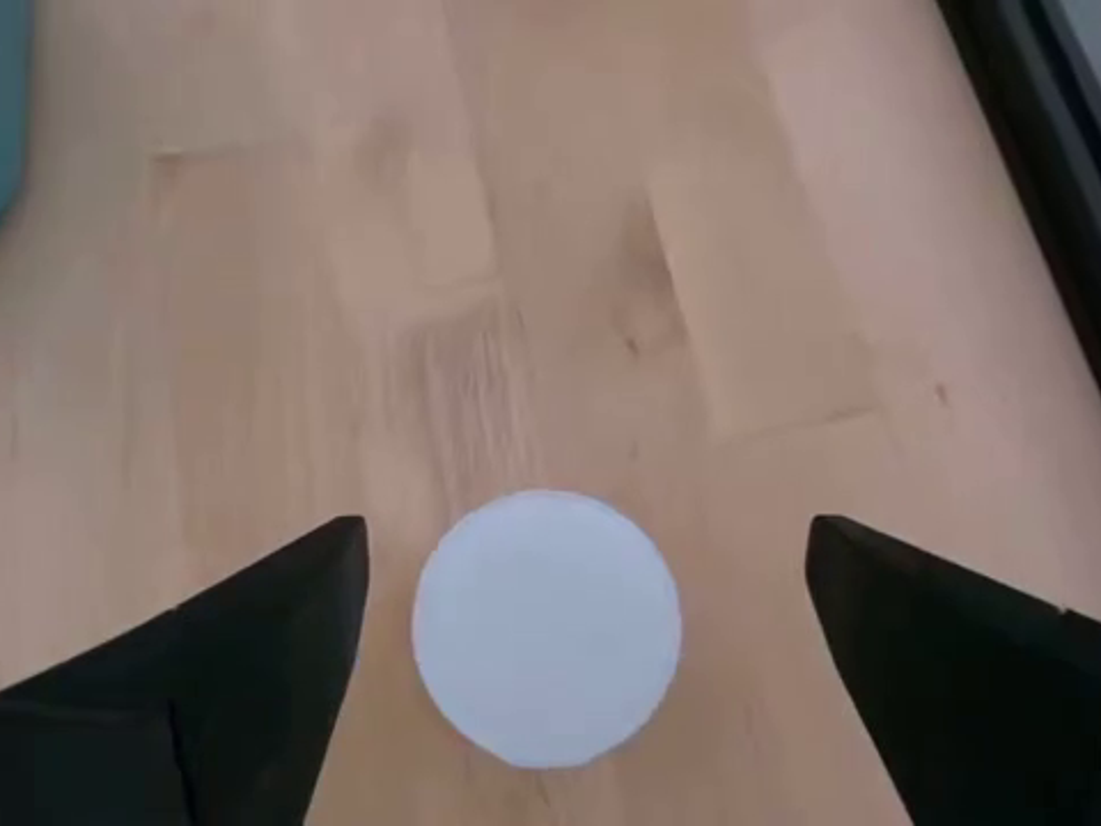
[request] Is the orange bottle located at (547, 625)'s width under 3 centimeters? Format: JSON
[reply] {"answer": false}
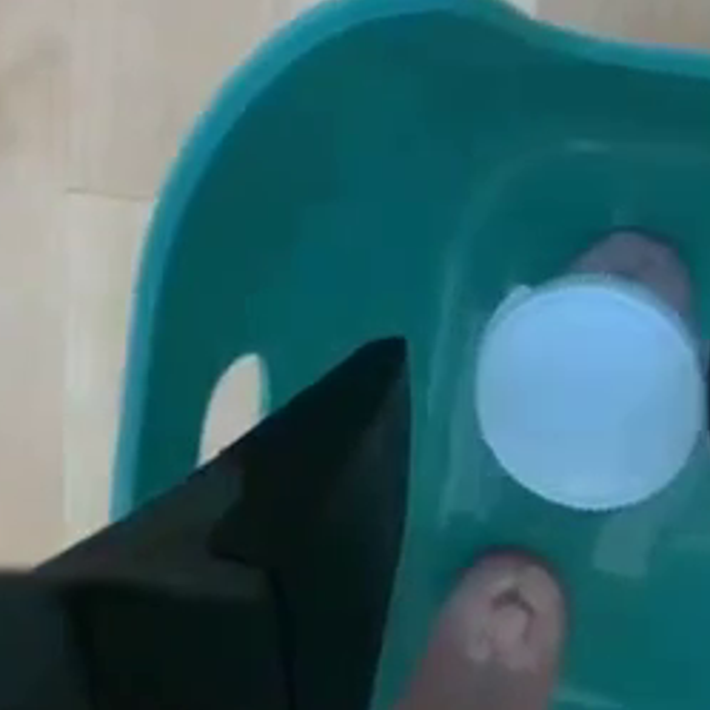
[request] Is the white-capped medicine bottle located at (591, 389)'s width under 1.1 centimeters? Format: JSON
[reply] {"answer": false}
